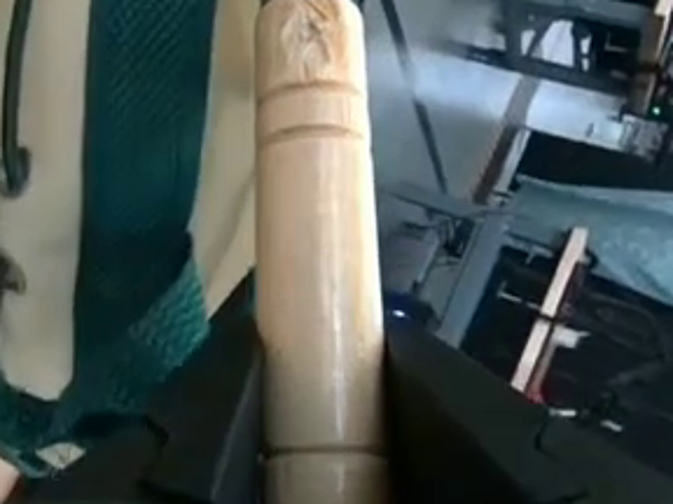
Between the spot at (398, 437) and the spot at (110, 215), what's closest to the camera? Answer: Looks like the spot at (398, 437).
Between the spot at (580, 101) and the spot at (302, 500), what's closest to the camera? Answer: Looks like the spot at (302, 500).
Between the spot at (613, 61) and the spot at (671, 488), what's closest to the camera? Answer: Looks like the spot at (671, 488).
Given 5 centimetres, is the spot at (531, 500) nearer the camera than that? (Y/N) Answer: N.
